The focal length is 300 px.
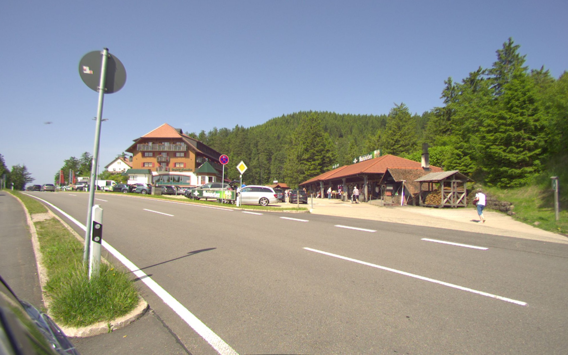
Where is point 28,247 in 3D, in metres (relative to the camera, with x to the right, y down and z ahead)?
(-5.94, 1.63, 7.00)

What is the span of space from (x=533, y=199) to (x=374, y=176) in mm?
15581

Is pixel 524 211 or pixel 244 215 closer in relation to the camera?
pixel 244 215

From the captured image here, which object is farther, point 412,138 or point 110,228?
point 412,138

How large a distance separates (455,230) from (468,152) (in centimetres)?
1859

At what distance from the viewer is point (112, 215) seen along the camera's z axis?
1333 cm

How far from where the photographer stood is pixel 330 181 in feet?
149

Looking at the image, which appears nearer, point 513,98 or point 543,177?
point 543,177

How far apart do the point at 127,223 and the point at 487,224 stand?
15.7 meters

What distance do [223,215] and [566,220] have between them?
1485 cm

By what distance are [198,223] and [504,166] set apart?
71.6 feet

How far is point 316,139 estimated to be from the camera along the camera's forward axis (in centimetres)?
7590

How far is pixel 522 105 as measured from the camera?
20965 millimetres

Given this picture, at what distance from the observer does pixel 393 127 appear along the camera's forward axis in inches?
2716

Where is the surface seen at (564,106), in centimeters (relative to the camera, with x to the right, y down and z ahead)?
(1816, -434, 1880)

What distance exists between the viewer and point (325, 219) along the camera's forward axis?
13.1 meters

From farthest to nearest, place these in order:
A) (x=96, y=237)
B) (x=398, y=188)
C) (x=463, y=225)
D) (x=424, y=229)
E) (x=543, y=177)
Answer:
(x=398, y=188) → (x=543, y=177) → (x=463, y=225) → (x=424, y=229) → (x=96, y=237)

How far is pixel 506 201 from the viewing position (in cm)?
1933

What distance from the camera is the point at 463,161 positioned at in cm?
2590

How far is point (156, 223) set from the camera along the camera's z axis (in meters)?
10.8

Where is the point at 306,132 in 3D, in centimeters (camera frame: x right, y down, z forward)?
(716, -1116, 7722)

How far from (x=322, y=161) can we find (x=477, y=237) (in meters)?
68.6

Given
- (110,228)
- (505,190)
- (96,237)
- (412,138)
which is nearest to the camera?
(96,237)
